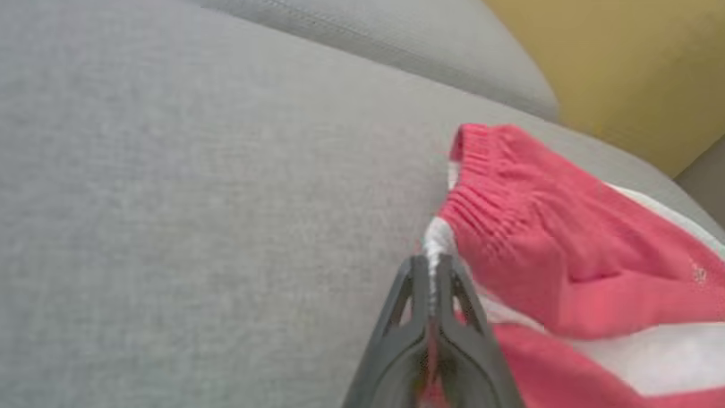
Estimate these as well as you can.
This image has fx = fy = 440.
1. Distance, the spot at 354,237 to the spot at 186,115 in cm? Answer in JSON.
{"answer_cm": 8.8}
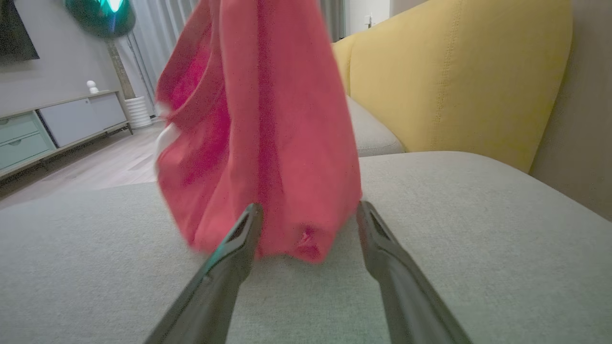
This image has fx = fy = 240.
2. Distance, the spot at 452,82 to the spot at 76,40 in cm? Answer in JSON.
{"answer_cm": 364.3}
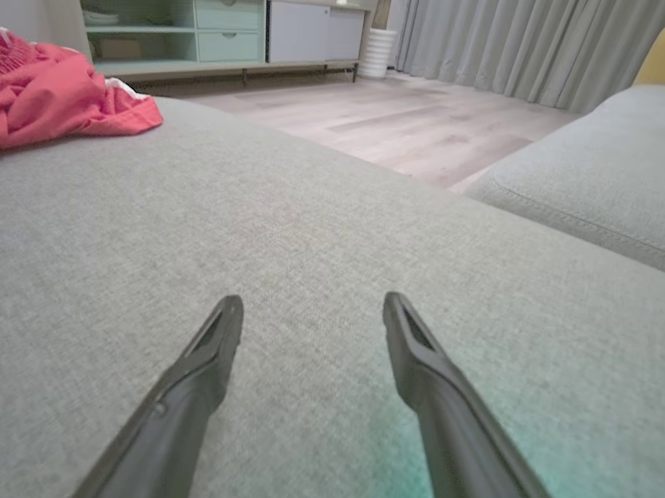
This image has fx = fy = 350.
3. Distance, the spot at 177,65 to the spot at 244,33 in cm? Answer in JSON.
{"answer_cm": 44.5}
